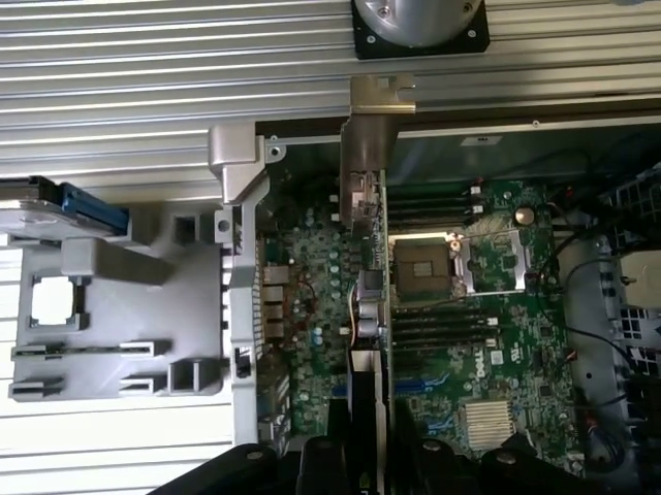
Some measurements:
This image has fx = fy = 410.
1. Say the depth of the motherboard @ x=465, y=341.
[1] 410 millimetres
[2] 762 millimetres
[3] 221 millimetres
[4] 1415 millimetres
[1]
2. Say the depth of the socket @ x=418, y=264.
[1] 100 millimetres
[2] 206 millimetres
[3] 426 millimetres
[3]
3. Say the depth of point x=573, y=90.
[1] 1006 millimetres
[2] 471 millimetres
[2]
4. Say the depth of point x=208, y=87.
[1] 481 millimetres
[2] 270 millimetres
[1]
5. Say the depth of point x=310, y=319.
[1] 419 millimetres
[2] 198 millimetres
[1]
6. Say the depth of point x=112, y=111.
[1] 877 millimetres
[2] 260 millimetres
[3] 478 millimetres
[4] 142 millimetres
[3]
